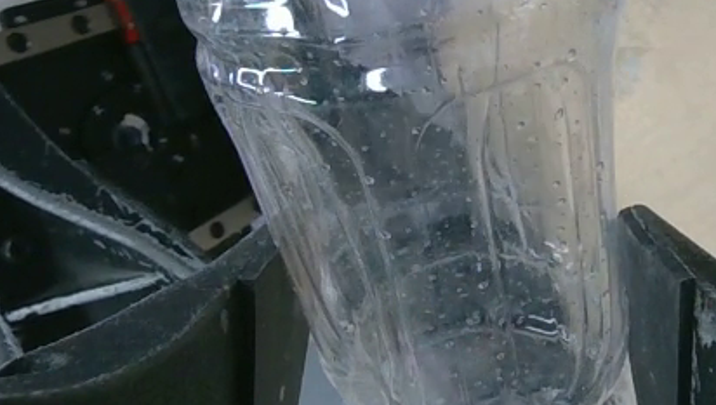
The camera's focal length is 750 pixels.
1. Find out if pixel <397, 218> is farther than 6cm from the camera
Yes
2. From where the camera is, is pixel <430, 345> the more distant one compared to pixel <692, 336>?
Yes
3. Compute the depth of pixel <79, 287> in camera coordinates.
It's roughly 21cm from the lens.
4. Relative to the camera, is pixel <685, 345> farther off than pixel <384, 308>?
No
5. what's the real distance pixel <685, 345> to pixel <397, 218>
Around 6cm.
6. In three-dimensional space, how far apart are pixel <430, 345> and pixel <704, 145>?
The distance is about 35cm.
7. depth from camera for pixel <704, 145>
Maybe 43cm.
